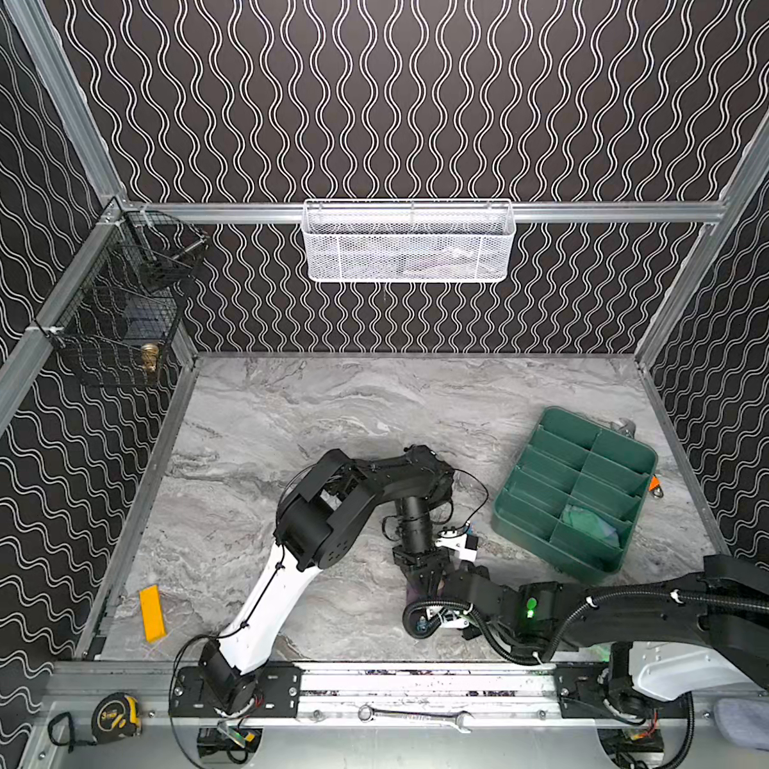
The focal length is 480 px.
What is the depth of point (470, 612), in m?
0.621
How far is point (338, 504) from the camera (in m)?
0.974
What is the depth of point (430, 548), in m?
0.821
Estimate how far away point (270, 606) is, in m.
0.618
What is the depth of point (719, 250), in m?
0.991
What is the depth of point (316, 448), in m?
1.056
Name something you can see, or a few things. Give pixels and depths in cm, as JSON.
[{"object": "orange handled adjustable wrench", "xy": [655, 488], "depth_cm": 97.9}]
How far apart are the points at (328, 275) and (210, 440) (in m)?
0.461
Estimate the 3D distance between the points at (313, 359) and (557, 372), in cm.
62.0
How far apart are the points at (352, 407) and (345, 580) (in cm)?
40.4
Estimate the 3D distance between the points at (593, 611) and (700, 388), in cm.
71.1
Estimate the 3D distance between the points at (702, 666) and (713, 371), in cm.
67.3
